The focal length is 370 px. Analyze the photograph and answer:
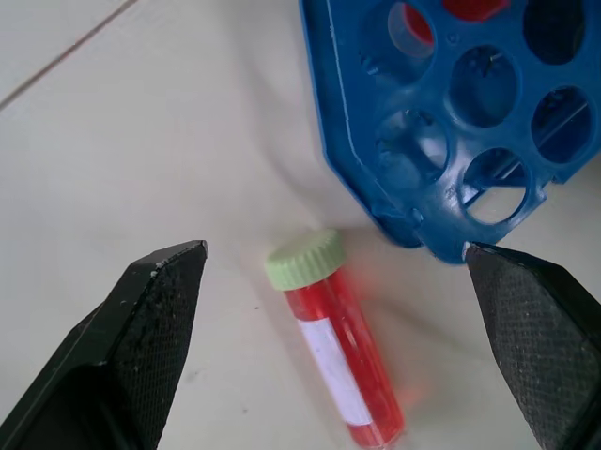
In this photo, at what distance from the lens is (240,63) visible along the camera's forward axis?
15.2 cm

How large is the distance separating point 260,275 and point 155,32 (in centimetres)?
11.0

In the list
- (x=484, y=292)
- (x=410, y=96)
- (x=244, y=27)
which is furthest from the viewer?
(x=244, y=27)

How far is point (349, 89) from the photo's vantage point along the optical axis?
0.401ft

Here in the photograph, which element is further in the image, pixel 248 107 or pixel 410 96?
pixel 248 107

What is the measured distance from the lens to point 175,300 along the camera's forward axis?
78mm

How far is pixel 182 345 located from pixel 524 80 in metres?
0.14

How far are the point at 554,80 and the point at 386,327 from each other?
0.12 m

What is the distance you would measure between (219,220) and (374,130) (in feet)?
0.25

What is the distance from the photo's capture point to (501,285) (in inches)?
3.23

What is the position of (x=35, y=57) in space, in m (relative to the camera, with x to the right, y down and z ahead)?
(-0.104, -0.066, 0.144)

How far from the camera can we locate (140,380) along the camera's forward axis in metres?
0.06

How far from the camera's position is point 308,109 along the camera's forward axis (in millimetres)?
160

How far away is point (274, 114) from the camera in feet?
0.52

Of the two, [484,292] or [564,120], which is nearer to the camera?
[484,292]

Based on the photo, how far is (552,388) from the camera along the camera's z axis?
6.7cm

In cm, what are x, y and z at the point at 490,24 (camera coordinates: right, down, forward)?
(6.2, -6.7, 12.1)

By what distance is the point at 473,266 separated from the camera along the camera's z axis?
0.10m

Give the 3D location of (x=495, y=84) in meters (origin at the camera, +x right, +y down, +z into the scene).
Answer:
(0.071, -0.051, 0.133)

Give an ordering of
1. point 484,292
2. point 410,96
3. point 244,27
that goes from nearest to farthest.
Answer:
point 484,292
point 410,96
point 244,27

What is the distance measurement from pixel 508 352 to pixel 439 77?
0.09m

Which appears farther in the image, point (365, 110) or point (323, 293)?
point (323, 293)
